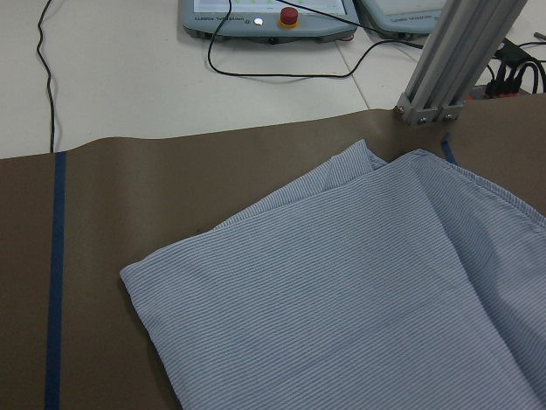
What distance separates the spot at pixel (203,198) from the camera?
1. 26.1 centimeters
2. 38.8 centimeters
2. 38.8 centimeters
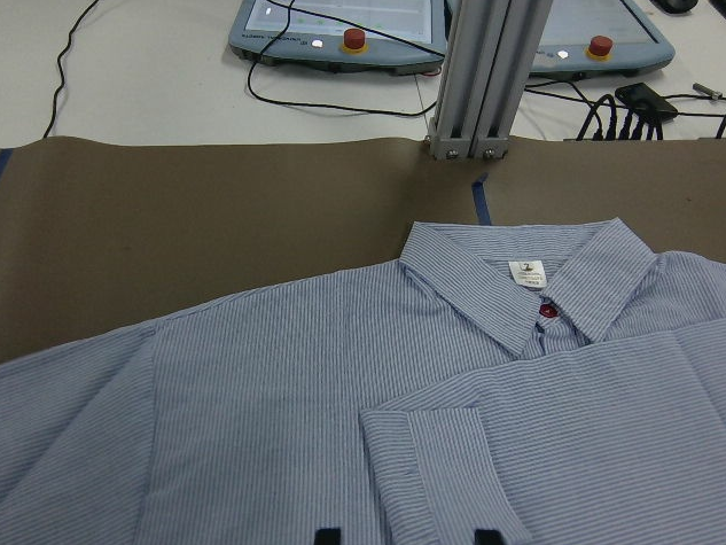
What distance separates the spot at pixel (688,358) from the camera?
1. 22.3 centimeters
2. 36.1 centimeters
2. 36.1 centimeters
